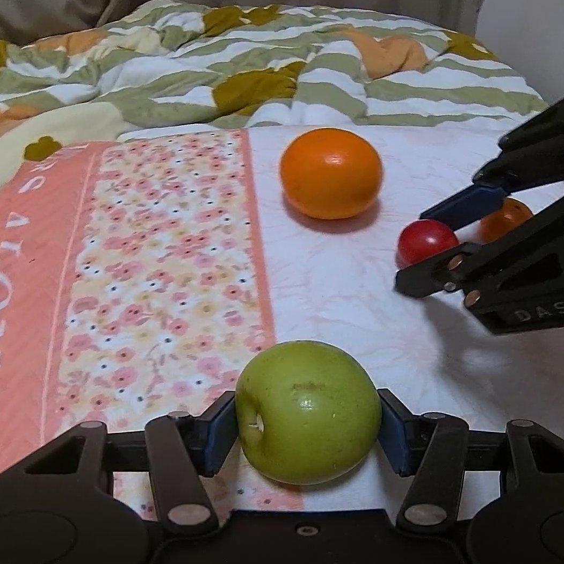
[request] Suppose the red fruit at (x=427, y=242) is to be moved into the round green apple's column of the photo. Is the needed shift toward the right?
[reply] no
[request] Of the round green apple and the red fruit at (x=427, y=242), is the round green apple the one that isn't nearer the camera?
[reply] no
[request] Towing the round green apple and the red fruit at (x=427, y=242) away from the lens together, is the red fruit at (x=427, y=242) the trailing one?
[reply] no
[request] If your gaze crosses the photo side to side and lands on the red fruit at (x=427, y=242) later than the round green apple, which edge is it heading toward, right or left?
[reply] right
